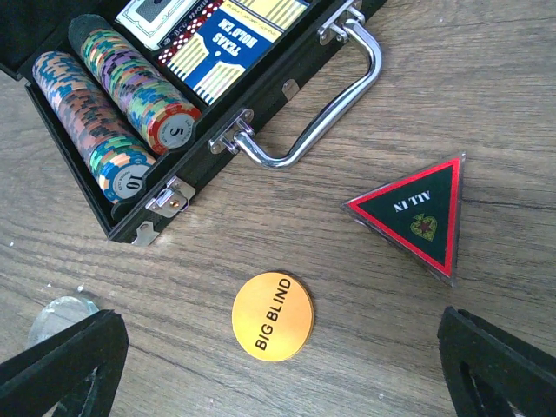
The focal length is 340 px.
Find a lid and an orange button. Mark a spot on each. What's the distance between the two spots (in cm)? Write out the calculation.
Lid: at (33, 25), depth ~ 29.2 cm
Orange button: at (273, 306), depth ~ 18.8 cm
Gap in the image plane ~ 29.9 cm
Depth gap = 29.2 - 18.8 = 10.4 cm
Straight-line distance = sqrt(gap in the image plane**2 + depth gap**2) = sqrt(29.9**2 + 10.4**2) = 31.7 cm
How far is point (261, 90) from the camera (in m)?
0.21
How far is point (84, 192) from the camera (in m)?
0.22
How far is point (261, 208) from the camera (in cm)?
21.4
